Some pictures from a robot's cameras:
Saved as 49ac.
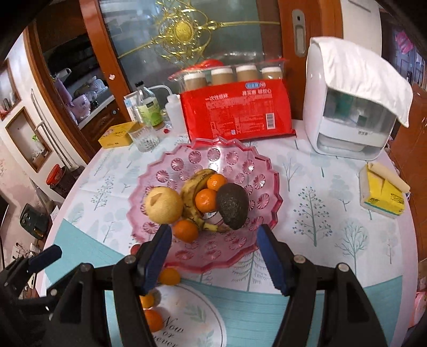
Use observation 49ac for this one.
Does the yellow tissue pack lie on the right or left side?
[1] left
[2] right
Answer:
1
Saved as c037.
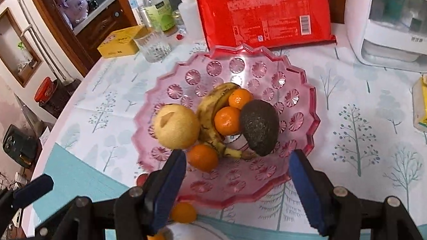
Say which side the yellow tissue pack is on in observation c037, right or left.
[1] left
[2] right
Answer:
1
